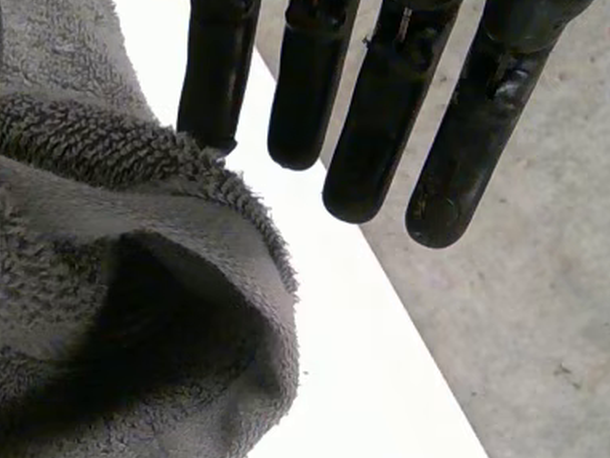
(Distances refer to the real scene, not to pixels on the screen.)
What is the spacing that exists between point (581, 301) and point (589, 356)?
0.053m

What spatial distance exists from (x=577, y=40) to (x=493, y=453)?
0.414 m

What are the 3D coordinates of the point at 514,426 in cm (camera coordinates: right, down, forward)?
(21.3, 20.3, 66.2)

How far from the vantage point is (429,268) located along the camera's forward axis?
69.0 cm

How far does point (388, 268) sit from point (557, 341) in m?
0.181

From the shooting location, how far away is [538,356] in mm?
654

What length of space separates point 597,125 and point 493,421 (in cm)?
30.7

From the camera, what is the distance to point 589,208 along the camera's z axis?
0.636 meters

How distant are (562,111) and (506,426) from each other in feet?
1.042

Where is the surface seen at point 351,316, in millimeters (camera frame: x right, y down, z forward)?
(41, 80, 584)

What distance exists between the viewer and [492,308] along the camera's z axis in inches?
26.31

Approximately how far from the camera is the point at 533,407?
2.150 ft

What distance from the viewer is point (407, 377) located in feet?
2.018

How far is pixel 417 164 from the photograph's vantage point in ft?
2.268

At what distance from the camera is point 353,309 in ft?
1.947

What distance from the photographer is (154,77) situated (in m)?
0.529

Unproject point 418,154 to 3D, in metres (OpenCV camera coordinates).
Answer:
(0.117, -0.077, 0.692)

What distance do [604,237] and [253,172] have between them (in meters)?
0.337
